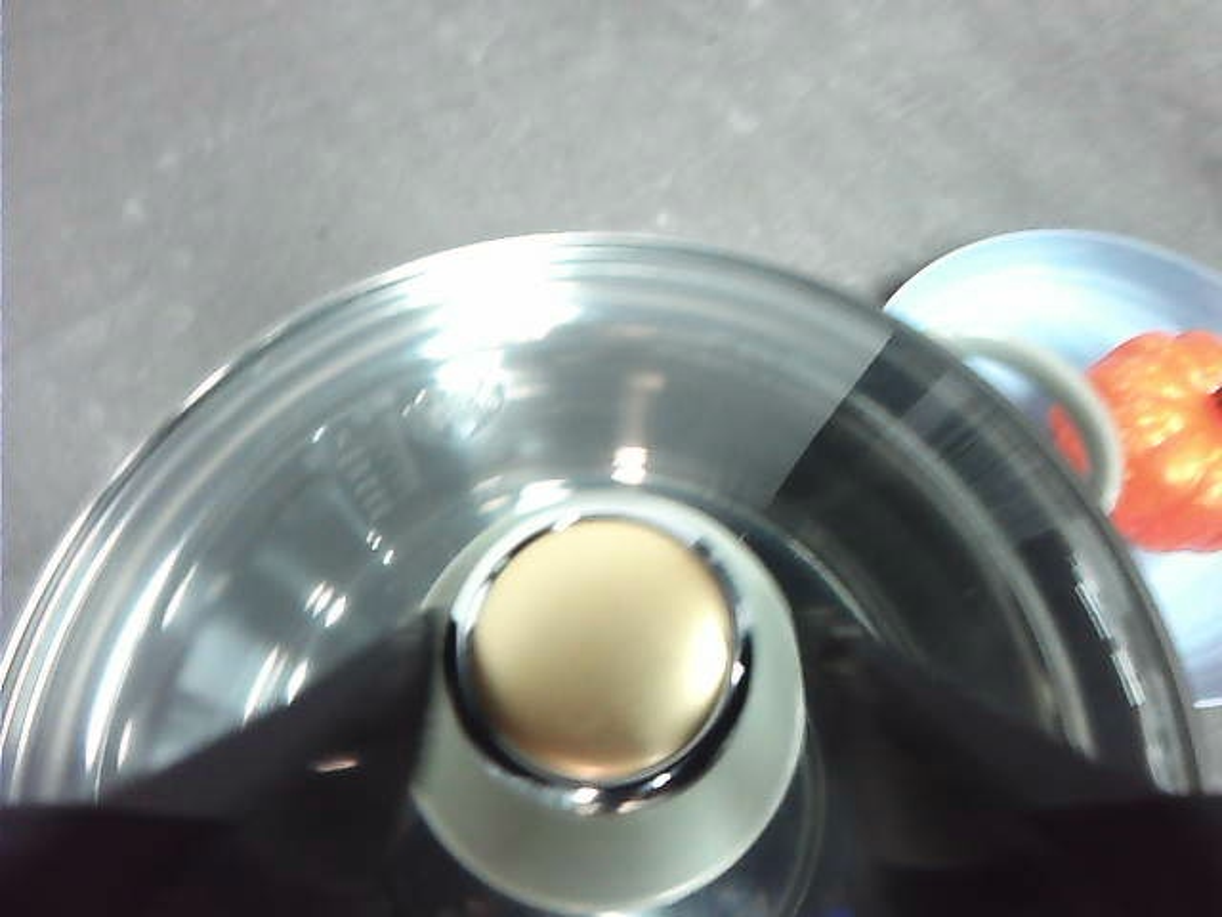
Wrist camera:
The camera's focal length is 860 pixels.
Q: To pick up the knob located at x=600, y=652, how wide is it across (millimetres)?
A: It measures about 38 mm.
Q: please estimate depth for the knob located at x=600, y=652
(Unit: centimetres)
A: 12.4 cm or so.
